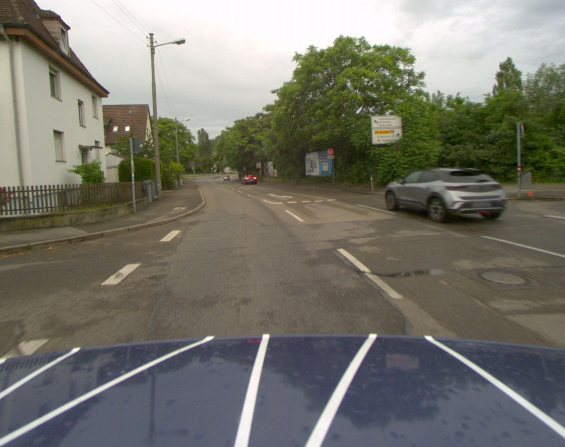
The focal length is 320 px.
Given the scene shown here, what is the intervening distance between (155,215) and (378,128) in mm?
14844

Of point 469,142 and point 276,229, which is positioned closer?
point 276,229

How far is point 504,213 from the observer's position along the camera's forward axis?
7.36 meters

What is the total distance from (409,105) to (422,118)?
1.51 meters

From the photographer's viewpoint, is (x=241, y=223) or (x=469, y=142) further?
(x=469, y=142)

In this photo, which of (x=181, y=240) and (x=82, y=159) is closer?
(x=181, y=240)

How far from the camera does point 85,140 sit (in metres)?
16.7

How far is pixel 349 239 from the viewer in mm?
7682

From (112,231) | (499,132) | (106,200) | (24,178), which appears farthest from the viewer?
(499,132)

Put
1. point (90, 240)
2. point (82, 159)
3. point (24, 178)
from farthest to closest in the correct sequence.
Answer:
point (82, 159) > point (24, 178) > point (90, 240)

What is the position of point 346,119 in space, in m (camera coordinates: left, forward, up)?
(-4.54, 22.10, 7.44)

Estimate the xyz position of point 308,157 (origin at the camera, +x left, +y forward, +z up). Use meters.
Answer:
(-2.83, 35.42, 7.50)

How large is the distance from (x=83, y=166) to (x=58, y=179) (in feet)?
3.77

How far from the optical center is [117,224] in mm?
10016

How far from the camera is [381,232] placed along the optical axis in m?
8.37

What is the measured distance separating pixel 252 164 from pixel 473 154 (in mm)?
40636

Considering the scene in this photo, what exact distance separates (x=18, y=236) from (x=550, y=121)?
3154cm

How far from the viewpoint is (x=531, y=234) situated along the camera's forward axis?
308 inches

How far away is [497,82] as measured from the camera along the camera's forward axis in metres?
38.4

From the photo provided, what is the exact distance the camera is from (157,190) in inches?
735

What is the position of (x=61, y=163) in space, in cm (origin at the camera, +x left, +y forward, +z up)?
(1019, 1377, 272)

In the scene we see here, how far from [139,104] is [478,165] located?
135 ft

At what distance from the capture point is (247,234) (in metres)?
8.71
